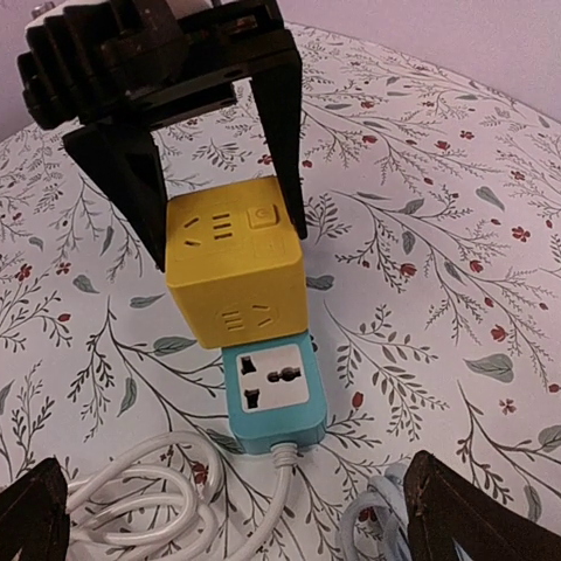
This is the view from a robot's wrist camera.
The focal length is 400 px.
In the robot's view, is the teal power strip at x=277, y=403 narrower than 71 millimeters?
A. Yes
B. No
A.
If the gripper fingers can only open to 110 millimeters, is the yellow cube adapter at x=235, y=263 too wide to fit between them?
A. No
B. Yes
A.
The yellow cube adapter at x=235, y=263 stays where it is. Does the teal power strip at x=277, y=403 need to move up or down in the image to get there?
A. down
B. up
B.
